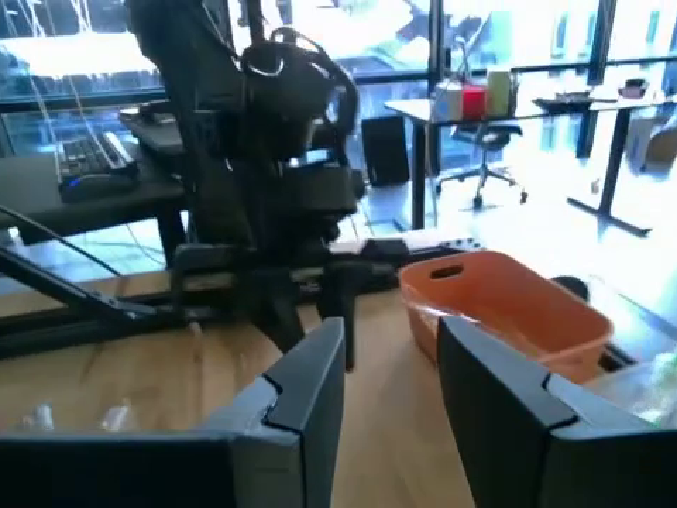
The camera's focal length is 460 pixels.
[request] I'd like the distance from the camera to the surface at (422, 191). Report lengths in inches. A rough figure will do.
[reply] 113 in
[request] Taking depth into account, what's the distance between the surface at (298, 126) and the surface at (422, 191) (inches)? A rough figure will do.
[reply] 104 in
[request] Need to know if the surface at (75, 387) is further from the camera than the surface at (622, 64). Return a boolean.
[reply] false
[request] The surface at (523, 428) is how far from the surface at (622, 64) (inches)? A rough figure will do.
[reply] 191 in
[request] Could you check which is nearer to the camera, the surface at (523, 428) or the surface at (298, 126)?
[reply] the surface at (523, 428)
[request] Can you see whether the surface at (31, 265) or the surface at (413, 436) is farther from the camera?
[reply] the surface at (31, 265)
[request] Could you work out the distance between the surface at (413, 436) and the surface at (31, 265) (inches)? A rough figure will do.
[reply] 18 in
